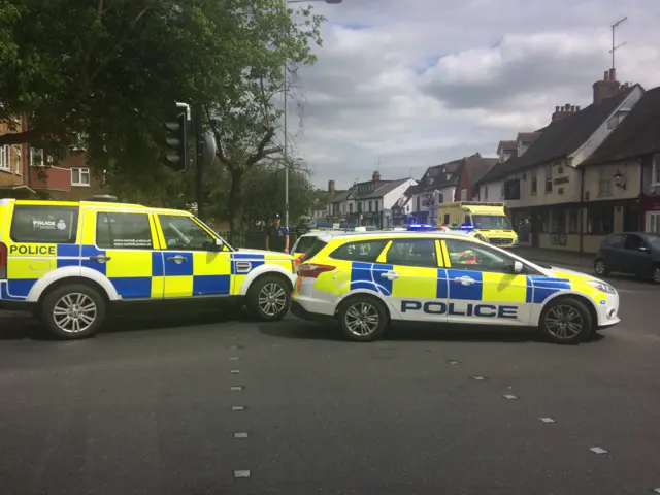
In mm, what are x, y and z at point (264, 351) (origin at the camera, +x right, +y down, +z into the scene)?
(-805, 1274, 7344)

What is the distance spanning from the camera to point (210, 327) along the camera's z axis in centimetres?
907

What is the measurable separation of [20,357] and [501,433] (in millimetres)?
5468

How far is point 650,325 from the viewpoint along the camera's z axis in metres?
9.48

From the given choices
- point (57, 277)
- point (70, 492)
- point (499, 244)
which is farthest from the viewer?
point (499, 244)

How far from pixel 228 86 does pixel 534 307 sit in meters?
9.15

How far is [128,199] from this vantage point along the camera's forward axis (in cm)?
3344

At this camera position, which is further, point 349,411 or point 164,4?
point 164,4

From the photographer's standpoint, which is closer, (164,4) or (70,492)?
(70,492)

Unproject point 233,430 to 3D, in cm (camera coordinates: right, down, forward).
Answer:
(-73, 138, 450)

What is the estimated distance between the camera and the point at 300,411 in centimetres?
495

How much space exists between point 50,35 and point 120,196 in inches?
913

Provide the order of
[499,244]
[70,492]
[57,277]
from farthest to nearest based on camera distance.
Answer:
[499,244], [57,277], [70,492]

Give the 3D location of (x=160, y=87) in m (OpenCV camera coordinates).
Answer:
(-3.65, -3.45, 12.84)

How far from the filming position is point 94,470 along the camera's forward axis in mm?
3770

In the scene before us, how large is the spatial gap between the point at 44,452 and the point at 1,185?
74.1 feet

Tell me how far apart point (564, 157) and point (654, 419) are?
31.7m

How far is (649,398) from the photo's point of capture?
5402 millimetres

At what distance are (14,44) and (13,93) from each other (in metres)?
1.54

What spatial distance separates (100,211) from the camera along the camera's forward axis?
831cm

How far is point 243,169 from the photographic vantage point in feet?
70.9

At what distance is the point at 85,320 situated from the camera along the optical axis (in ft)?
26.2
